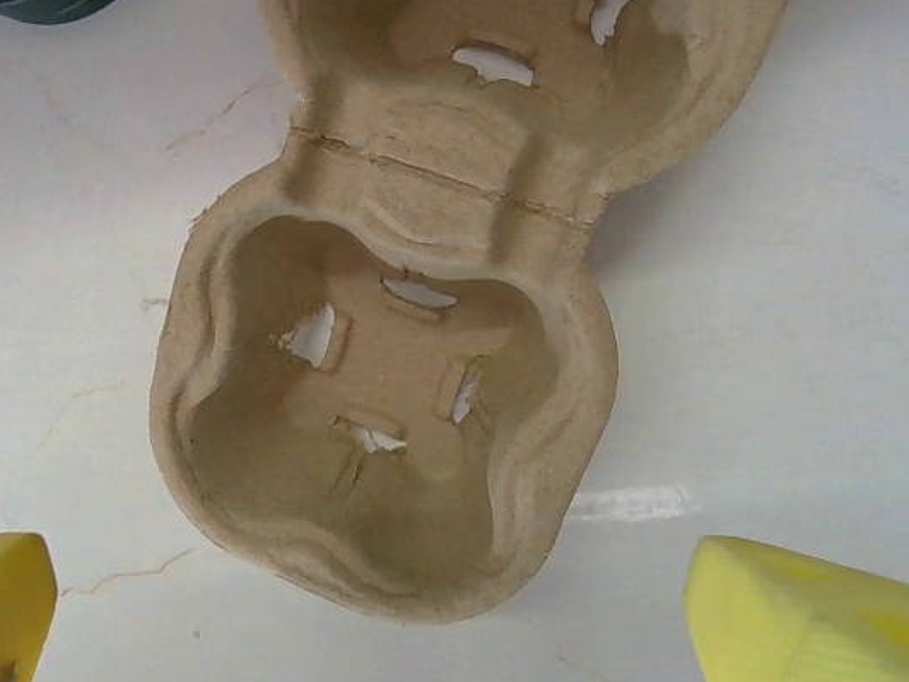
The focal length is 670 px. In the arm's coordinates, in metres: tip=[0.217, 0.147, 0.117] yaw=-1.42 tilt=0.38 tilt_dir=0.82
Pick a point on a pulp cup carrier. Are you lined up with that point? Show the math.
Pulp cup carrier: at (535, 364)
Where the gripper would land: (456, 388)
Gap right in the picture ≈ 0.022 m
Gap up in the picture ≈ 0.014 m
Picture right, in the arm's axes = (cos(yaw), sin(yaw)) = (cos(-1.42), sin(-1.42)) = (0.150, -0.989)
Picture up, in the arm's axes = (-sin(yaw), cos(yaw)) = (0.989, 0.150)
Move = gap right × picture right + gap up × picture up = 0.022 × (0.150, -0.989) + 0.014 × (0.989, 0.150) = (0.017, -0.020) m
Target = tip + move = (0.217, 0.147) + (0.017, -0.020) = (0.234, 0.127) m
Length of the move = √(0.017² + (-0.020)²) = 0.026 m
Lined up (within 0.02 m)? 0.026 ≥ 0.02, so no
